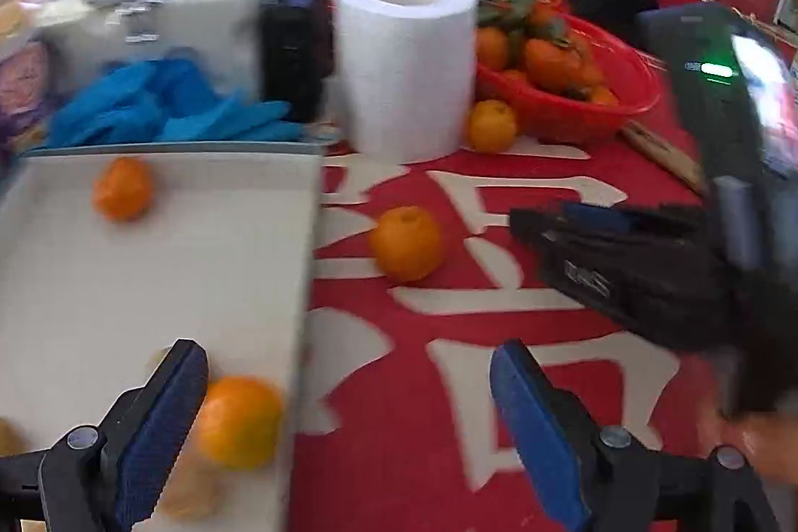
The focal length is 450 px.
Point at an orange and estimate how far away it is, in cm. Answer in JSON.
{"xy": [404, 236], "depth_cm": 20.3}
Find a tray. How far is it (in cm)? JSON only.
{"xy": [62, 305], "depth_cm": 20.7}
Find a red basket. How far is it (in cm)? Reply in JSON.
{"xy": [546, 115], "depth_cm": 26.1}
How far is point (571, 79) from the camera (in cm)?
25.9
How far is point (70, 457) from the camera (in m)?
0.06
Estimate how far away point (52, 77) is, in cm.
25.5
